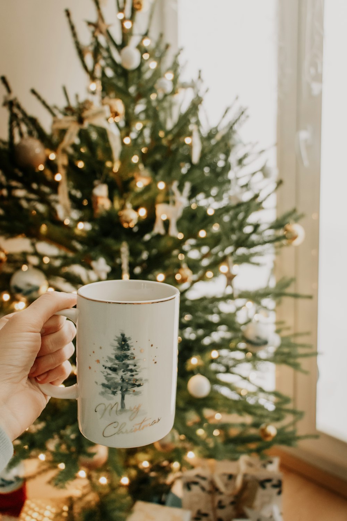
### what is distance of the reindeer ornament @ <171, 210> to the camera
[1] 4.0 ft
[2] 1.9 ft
[1]

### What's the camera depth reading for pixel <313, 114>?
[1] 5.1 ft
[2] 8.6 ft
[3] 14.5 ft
[1]

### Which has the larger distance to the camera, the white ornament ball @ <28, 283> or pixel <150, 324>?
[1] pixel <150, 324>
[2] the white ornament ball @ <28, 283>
[2]

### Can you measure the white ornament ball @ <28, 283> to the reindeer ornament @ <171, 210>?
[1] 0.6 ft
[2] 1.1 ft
[2]

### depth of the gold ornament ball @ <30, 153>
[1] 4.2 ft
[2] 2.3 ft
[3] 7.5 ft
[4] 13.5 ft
[1]

